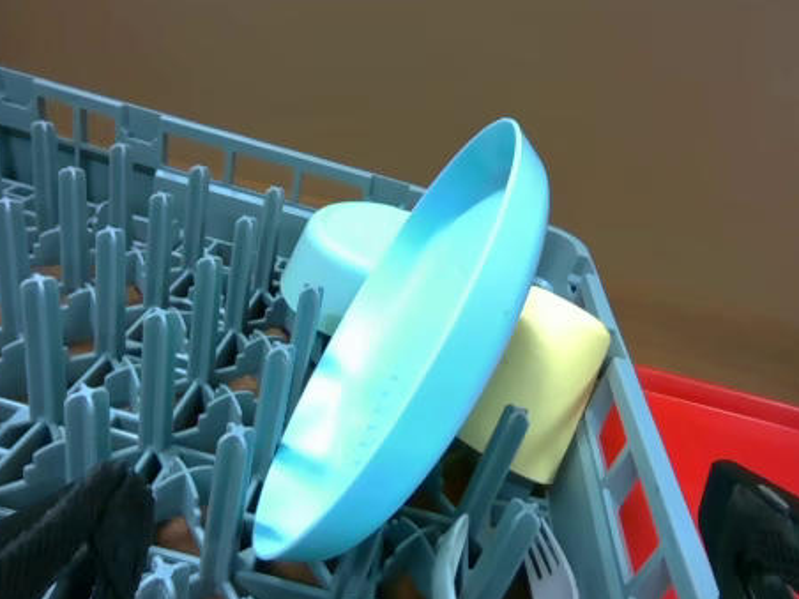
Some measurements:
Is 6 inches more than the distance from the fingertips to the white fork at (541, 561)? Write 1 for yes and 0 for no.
0
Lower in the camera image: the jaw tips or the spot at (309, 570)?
the spot at (309, 570)
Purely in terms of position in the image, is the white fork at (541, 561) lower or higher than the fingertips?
lower
